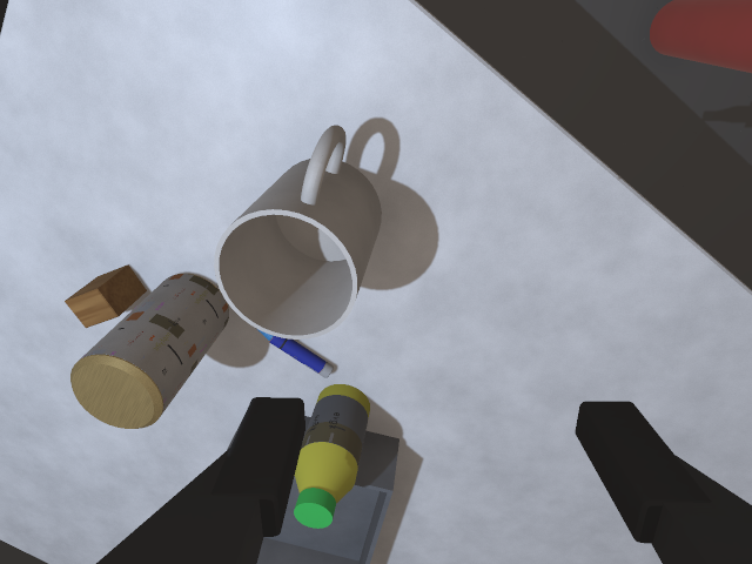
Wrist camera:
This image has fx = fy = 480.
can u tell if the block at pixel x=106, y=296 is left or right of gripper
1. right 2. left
2. left
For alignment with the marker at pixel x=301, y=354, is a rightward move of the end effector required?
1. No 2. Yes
1. No
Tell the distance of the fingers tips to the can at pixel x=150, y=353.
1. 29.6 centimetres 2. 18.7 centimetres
1. 29.6 centimetres
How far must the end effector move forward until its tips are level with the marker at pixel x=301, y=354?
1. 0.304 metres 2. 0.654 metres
1. 0.304 metres
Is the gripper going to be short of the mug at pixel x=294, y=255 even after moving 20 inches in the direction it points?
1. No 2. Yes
1. No
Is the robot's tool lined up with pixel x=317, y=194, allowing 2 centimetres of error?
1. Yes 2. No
2. No
